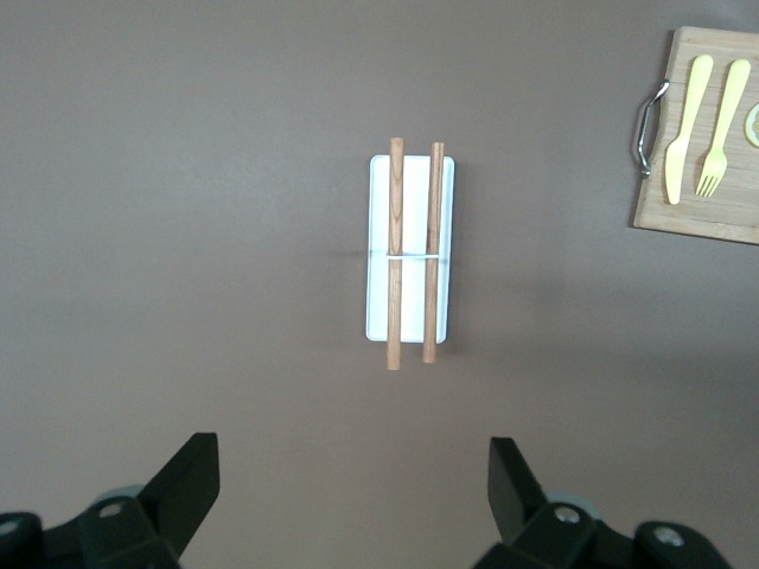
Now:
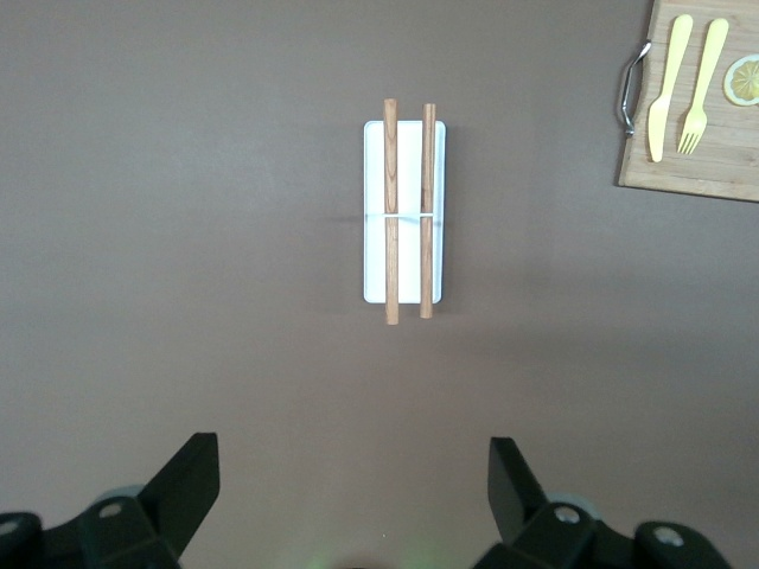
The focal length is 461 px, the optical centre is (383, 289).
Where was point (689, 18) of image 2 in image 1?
[709, 58]
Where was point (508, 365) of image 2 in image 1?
[514, 409]
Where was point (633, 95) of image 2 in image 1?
[650, 135]
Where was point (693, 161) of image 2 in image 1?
[711, 204]
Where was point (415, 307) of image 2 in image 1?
[419, 347]
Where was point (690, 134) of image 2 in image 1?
[710, 176]
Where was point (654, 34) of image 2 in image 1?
[672, 74]
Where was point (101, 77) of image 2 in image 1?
[107, 105]
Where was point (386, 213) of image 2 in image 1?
[389, 255]
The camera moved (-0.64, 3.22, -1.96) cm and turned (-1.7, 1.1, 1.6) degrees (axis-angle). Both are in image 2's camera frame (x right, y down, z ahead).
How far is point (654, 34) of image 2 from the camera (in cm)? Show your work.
Match in image 1: (672, 74)
Lens distortion: small
Corrected for the turn = (672, 74) rotated by (1.7, -1.1, -1.6) degrees = (658, 52)
Parallax in y = 52 - 34 = 18 px
Pixels from centre = 52 - 289 = -237 px
Depth = (focal length * move down - pixels from centre * move ahead) / parallax = (461 * 3.22 - (-237) * (-1.96)) / 18 = (1484.42 - 464.52) / 18 = 1019.9 / 18 = 56.7 cm
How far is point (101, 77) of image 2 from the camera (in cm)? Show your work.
Match in image 1: (107, 105)
Lens distortion: small
Corrected for the turn = (107, 105) rotated by (1.7, -1.1, -1.6) degrees = (86, 95)
Parallax in y = 95 - 77 = 18 px
Pixels from centre = 95 - 289 = -194 px
Depth = (focal length * move down - pixels from centre * move ahead) / parallax = (461 * 3.22 - (-194) * (-1.96)) / 18 = (1484.42 - 380.24) / 18 = 1104.18 / 18 = 61.3 cm
